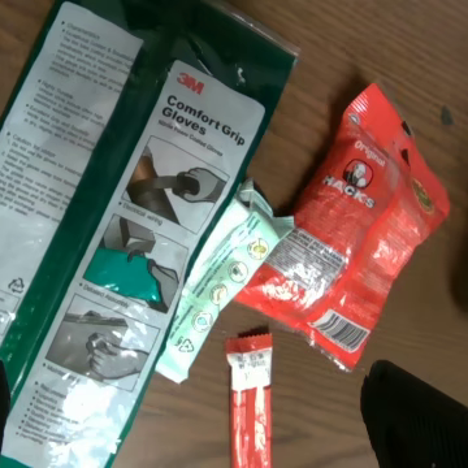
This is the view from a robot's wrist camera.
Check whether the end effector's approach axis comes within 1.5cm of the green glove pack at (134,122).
Nope

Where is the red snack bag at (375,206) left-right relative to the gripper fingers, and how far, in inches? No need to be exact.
Should be 5in to the right.

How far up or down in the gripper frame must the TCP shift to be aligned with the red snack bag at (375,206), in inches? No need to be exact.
Go 1in down.

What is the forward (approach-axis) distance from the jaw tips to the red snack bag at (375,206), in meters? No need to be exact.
0.17m forward.

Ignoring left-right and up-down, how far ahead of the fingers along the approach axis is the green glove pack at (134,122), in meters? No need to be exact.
Around 0.16m forward.

